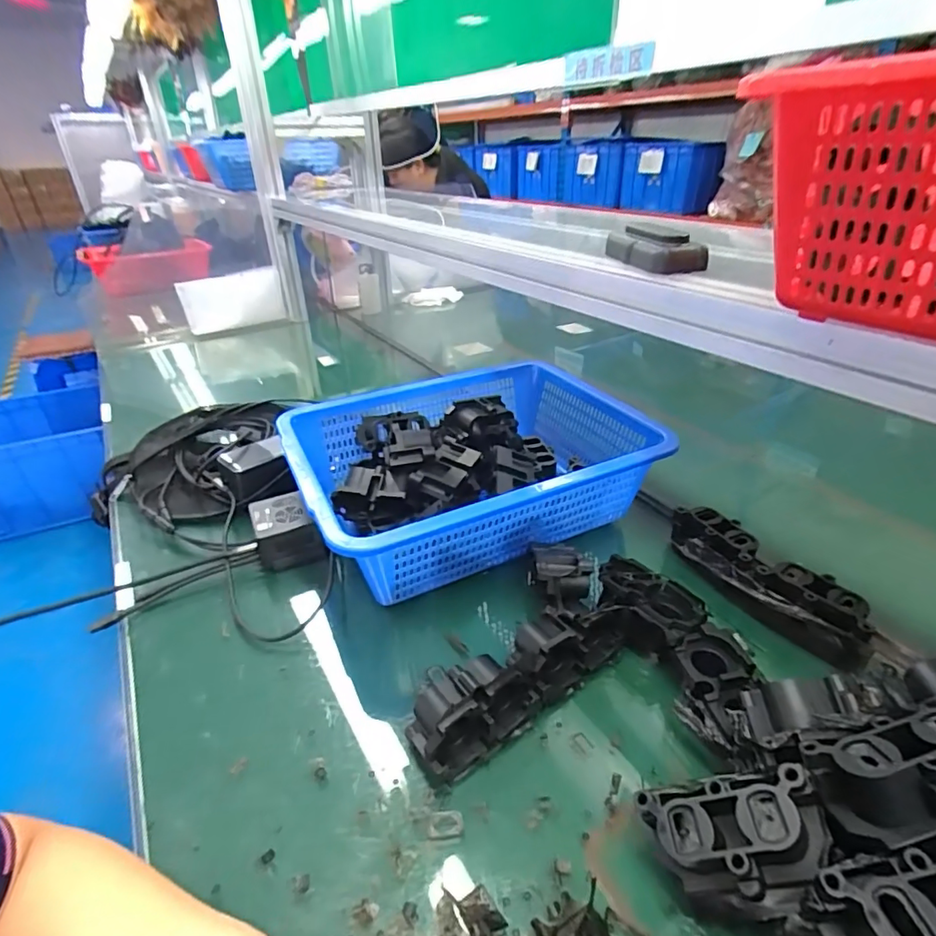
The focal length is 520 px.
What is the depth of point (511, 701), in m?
0.40
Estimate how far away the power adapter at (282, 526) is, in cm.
59.9
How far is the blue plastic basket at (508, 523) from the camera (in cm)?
63.3
